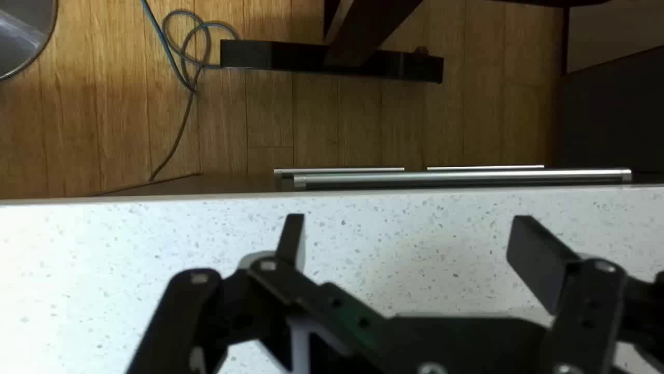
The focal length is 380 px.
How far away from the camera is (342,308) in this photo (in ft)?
0.294

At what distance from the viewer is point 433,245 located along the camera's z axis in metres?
0.263

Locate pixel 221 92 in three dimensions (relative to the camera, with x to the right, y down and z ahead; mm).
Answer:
(-344, -293, 1153)

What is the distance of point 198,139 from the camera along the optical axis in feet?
3.791

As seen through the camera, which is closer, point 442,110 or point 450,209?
point 450,209

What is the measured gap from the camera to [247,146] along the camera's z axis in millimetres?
1176

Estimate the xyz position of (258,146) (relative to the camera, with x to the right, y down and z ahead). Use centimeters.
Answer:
(-23.8, -13.0, 118.1)

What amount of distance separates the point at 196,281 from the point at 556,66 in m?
1.498

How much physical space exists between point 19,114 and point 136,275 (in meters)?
1.179

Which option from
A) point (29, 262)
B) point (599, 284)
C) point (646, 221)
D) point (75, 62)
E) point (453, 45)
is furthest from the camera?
point (453, 45)

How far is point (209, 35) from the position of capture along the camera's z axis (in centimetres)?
112.8

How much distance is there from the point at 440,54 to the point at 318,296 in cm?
128.6

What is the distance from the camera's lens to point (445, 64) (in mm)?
1247

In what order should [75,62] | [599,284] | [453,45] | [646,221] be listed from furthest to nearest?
[453,45], [75,62], [646,221], [599,284]

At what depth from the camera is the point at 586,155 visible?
1.117 meters

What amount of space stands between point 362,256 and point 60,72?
4.010ft

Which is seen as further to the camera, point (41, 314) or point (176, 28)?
point (176, 28)

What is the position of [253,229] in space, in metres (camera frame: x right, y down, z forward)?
(-0.053, 0.026, 0.247)

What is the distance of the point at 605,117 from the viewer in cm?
106.0

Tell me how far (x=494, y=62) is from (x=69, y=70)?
1.310m

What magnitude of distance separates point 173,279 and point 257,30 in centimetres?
116.6

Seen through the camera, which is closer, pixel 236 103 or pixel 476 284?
pixel 476 284

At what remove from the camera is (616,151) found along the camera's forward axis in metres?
1.017
